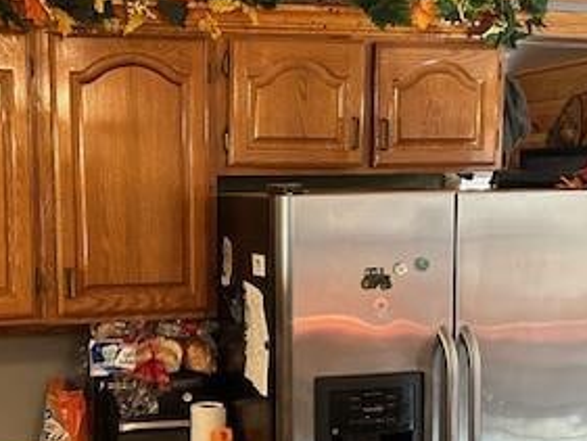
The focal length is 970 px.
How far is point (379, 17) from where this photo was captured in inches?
99.2

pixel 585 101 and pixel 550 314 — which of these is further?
pixel 585 101

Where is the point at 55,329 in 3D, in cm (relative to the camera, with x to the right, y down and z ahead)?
(-68, 31, 271)

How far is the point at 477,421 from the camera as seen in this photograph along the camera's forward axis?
7.58 feet

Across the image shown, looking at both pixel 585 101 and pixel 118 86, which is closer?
pixel 118 86

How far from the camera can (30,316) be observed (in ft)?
7.85

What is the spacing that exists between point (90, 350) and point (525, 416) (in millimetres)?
1112

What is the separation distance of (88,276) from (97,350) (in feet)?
0.73

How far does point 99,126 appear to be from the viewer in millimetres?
2433

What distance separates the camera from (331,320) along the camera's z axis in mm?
2236

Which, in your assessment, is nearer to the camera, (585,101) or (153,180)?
(153,180)

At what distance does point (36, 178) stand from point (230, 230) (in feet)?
1.66

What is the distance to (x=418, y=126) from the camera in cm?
272

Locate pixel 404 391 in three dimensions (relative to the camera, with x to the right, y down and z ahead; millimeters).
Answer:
(256, 401, 2283)

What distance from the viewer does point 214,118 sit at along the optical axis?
2538mm

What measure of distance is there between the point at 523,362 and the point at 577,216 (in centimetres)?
37

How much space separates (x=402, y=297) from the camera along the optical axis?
2285 millimetres

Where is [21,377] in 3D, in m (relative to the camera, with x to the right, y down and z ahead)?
(-0.77, 0.45, 2.69)

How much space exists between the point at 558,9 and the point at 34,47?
173 cm

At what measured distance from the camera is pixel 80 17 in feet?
7.77

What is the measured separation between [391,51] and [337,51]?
0.51 feet
